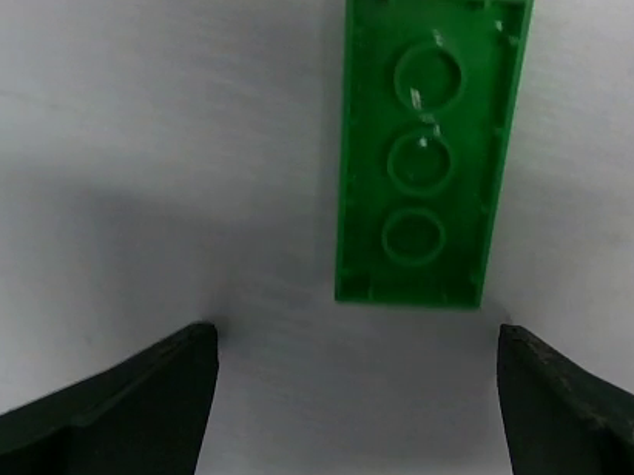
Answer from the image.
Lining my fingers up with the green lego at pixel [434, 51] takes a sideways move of 1.6 centimeters right.
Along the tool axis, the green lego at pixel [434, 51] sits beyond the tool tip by 1.8 centimeters.
